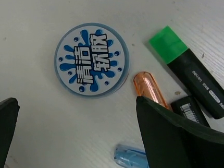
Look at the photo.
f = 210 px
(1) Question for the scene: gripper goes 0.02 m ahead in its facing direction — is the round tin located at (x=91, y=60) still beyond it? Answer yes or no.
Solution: yes
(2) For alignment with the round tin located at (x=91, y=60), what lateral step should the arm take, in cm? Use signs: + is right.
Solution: +1.2
